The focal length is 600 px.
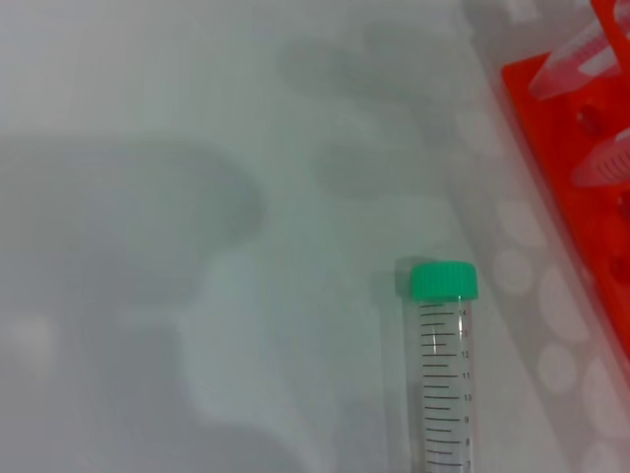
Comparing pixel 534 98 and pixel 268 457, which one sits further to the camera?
pixel 534 98

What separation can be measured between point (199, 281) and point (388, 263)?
2.37 inches

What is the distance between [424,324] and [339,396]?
3.5 centimetres

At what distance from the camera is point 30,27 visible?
167 mm

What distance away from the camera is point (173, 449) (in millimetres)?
154

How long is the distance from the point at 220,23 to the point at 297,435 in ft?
0.414

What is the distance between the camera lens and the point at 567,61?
0.640 ft

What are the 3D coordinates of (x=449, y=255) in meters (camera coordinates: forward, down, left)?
(0.198, 0.006, -0.046)

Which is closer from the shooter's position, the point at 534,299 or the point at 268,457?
the point at 268,457

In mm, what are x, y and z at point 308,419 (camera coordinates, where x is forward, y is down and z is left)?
(168, 50, 0)

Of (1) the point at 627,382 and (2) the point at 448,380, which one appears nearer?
(2) the point at 448,380

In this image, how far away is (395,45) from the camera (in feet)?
0.686

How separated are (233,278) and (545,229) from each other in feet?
0.373

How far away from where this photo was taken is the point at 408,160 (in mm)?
201

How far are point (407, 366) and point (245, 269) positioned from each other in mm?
57

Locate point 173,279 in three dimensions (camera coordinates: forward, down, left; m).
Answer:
(0.165, 0.011, 0.037)

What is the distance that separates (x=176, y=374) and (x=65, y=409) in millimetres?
28

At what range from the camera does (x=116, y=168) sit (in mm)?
167

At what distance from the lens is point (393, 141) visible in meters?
0.201

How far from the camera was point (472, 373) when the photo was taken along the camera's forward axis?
186 mm

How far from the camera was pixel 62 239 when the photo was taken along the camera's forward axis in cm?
15.7
